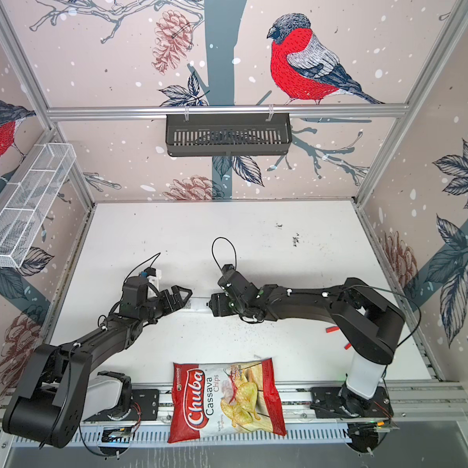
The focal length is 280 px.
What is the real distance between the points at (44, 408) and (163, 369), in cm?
43.2
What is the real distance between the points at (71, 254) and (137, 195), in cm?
37.0
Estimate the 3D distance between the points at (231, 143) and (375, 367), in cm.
83.3
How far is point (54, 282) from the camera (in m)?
1.035
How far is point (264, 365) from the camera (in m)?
0.785
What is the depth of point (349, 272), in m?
1.013
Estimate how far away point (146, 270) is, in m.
0.856
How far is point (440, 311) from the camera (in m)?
0.832
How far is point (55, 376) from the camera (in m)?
0.471
